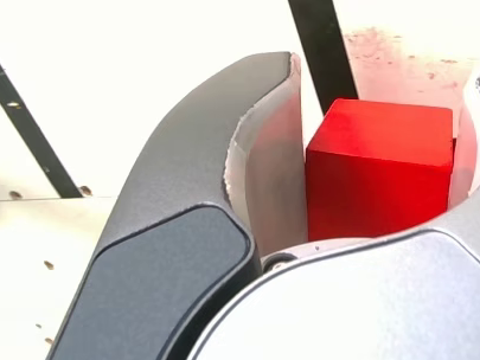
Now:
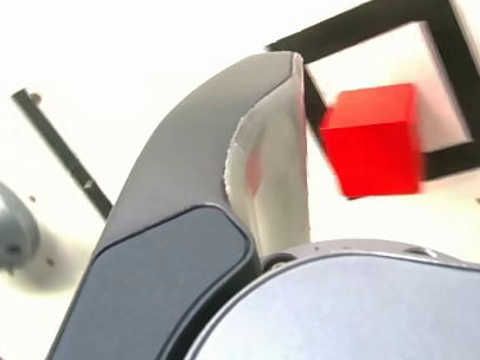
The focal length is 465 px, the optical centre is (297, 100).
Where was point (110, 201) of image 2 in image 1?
[40, 129]
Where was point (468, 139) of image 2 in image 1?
out of view
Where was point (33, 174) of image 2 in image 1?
out of view
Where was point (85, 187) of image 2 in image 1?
[10, 105]
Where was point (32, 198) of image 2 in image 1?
out of view
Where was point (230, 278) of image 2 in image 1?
on the gripper
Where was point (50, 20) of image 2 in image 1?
out of view
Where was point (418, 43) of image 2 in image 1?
out of view
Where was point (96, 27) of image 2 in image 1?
out of view
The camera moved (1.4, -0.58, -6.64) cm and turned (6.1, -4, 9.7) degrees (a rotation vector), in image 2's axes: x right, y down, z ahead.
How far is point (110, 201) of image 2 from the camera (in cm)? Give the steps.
In image 1: (40, 129)
Lens distortion: small
Without the rotation = (40, 129) rotated by (-6.1, 4, -9.7) degrees = (89, 217)
Parallax in x = 89 - 110 = -21 px
Pixels from centre = 89 - 297 = -208 px
Depth = (focal length · move right - pixels from centre · move ahead) / parallax = (465 · 1.4 - (-208) · (-6.64)) / (-21) = (651 - 1381.12) / (-21) = -730.12 / (-21) = 34.8 cm
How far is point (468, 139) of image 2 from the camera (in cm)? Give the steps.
In image 1: out of view, so can't triangulate
Depth by eye ≈ 24.0 cm
